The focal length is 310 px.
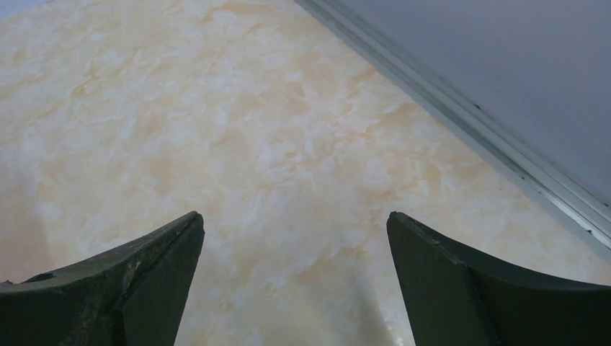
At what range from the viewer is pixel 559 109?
24.8 cm

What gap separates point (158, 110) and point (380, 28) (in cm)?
24.4

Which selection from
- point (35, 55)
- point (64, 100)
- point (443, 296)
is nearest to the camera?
point (443, 296)

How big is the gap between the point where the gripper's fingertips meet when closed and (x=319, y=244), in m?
0.07

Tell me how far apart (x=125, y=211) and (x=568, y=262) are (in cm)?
30.6

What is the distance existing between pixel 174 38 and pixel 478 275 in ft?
1.16

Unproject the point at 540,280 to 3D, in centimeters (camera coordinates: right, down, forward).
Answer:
(5.2, 2.4, 6.9)

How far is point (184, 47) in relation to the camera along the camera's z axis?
1.049 ft

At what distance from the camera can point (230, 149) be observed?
0.25m

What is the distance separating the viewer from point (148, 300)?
0.310 feet

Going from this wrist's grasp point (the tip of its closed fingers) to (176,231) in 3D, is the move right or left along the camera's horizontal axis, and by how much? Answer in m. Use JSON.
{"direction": "left", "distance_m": 0.044}

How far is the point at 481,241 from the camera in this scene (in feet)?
0.67

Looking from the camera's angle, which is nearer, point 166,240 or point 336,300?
point 166,240

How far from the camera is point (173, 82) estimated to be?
0.30 metres

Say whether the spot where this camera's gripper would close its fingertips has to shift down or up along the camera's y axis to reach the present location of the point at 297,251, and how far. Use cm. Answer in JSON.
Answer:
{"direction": "down", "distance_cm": 3.1}

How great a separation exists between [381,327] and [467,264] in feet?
0.40

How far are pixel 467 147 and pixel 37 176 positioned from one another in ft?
1.14

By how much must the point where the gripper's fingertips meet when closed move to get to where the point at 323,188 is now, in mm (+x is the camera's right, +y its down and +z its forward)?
(17, -11, 82)

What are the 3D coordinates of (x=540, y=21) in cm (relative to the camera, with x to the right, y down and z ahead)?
(17.2, -11.3, 22.7)

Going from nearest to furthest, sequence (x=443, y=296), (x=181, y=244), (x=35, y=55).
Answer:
(x=443, y=296), (x=181, y=244), (x=35, y=55)

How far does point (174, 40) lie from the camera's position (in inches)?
12.87

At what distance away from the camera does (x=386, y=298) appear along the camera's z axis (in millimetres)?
192

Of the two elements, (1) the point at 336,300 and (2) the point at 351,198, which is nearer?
(1) the point at 336,300

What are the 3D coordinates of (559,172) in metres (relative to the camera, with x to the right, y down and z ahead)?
(0.208, -0.002, 0.252)

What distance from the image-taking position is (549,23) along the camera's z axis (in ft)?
0.73

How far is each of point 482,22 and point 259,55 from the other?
0.662 feet

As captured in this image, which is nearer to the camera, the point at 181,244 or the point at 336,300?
the point at 181,244
